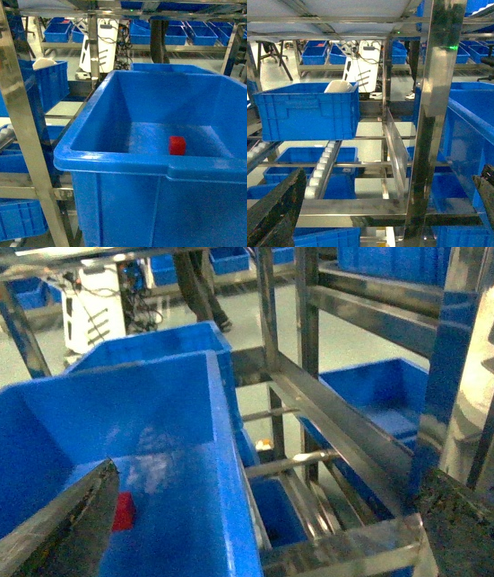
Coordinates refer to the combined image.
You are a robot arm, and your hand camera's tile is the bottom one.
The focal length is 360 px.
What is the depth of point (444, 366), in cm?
32.1
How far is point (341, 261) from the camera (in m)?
1.02
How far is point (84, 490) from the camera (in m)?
0.08
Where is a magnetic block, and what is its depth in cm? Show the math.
Pixel: (126, 510)
Edge pixels: (121, 530), (129, 491)
Span in pixels = sqrt((129 - 121)**2 + (530 - 491)**2) = 40 px
Real span ~ 5.1 cm
Distance = focal length * real span / span in pixels = 360 * 5.1 / 40 = 45.9 cm
